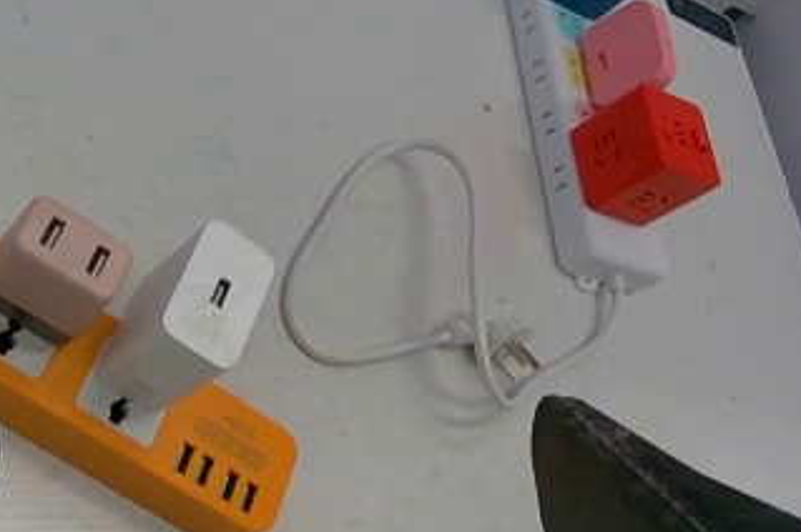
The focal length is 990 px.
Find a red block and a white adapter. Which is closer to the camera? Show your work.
Red block: pixel (646, 159), depth ≈ 57.9 cm
White adapter: pixel (182, 332), depth ≈ 33.4 cm
Depths: 33.4 < 57.9
Closer: white adapter
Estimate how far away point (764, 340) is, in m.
0.74
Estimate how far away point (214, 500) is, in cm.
38.1
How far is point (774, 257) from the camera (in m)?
0.80
